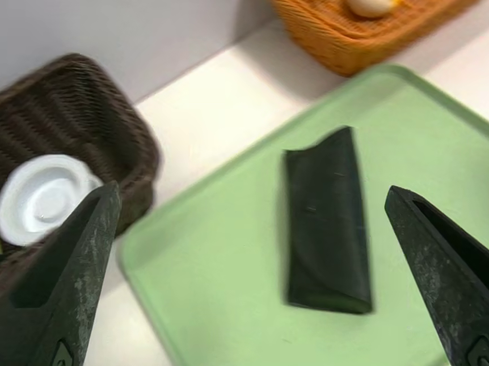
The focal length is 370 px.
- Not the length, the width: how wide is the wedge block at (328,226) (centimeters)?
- I'd say 6.9 centimeters.
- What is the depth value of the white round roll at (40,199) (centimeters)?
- The camera is 38.4 centimeters from the white round roll at (40,199).
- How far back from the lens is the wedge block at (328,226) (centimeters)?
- The depth is 31.5 centimeters.
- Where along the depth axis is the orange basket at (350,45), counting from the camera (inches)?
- It's 13.8 inches away.
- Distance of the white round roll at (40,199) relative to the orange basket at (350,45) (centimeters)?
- I get 35.0 centimeters.
